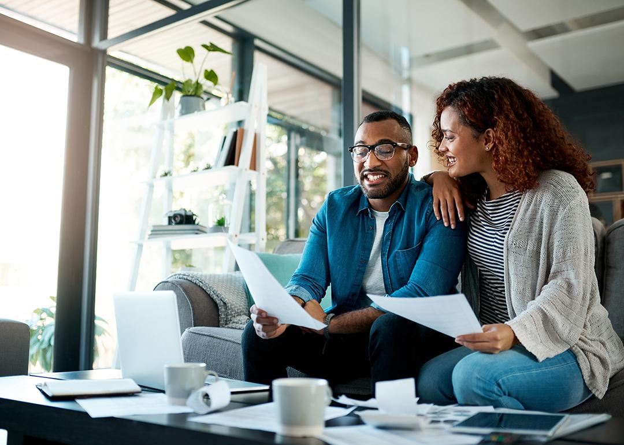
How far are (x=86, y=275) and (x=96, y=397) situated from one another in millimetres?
2579

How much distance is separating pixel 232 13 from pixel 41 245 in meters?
1.65

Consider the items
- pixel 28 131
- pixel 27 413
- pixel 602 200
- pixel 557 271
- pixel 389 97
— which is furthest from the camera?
pixel 28 131

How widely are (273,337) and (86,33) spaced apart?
113 inches

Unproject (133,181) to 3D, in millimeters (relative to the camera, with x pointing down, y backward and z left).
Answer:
(-241, -3701, 1039)

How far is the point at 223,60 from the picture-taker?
360 cm

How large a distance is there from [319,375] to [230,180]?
180 centimetres

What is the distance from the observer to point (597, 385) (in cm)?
134

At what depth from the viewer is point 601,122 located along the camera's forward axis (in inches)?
95.3

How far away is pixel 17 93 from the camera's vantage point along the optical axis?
11.1 feet

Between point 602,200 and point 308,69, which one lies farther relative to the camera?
point 308,69

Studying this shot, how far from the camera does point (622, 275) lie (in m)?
1.71

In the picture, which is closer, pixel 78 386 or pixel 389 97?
pixel 78 386

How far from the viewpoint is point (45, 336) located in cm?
349

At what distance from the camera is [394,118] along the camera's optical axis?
73.0 inches

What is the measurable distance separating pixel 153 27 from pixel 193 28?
0.23 metres

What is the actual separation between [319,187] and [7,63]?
178 cm

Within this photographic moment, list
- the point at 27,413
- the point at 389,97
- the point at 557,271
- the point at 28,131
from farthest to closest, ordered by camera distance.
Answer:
the point at 28,131 > the point at 389,97 > the point at 557,271 > the point at 27,413

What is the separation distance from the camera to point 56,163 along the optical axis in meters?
3.60

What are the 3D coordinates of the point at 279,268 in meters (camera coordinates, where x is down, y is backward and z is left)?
(0.17, -2.42, 0.12)

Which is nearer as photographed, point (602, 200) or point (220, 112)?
point (602, 200)

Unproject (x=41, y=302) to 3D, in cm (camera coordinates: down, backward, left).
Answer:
(44, -346, 147)

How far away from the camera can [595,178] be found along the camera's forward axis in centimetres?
238
